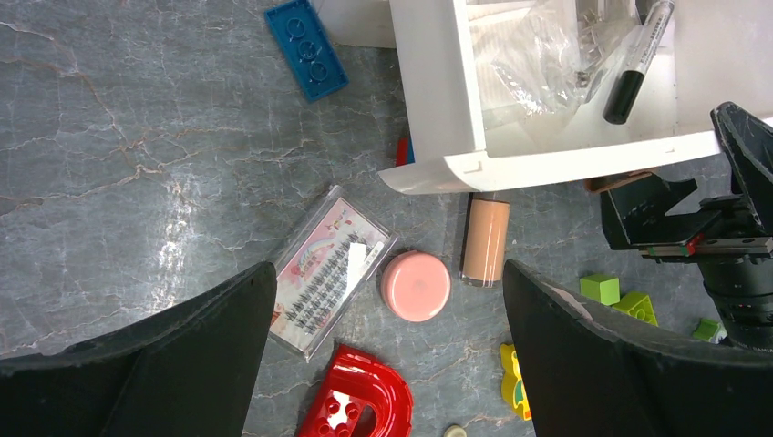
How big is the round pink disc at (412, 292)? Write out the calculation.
Real size ~ 5.2 cm
Endpoints: (401, 316), (430, 256)
Size in the image = sqrt((430 - 401)**2 + (316 - 256)**2) = 67 px
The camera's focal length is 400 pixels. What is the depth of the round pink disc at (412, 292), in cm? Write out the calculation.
Depth = focal length * real size / size in the image = 400 * 5.2 / 67 = 31.0 cm
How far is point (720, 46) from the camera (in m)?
0.267
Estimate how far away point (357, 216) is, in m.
0.303
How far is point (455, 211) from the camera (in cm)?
33.5
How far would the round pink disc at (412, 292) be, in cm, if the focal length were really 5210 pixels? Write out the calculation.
Depth = focal length * real size / size in the image = 5210 * 5.2 / 67 = 404.4 cm
